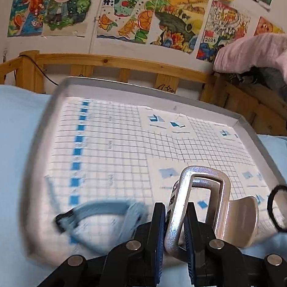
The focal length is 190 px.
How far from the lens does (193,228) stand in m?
0.09

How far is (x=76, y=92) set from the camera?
277 mm

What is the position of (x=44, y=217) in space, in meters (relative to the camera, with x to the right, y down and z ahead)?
(-0.096, 0.065, 0.151)

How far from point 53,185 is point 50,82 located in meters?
0.92

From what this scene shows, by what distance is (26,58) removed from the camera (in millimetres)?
757

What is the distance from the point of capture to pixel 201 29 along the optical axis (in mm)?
849

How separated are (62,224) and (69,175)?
64mm

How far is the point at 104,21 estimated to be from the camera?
80.5cm

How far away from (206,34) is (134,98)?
0.84 m

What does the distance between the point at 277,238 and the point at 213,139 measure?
0.20 m

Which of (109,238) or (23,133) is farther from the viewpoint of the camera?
(23,133)

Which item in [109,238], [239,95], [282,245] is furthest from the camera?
[239,95]

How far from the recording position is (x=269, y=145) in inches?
13.81

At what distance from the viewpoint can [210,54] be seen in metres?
0.93

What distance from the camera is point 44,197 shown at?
16.2 cm

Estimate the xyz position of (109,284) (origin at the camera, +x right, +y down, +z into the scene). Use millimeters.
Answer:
(-14, 48, 51)

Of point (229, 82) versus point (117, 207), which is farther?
point (229, 82)
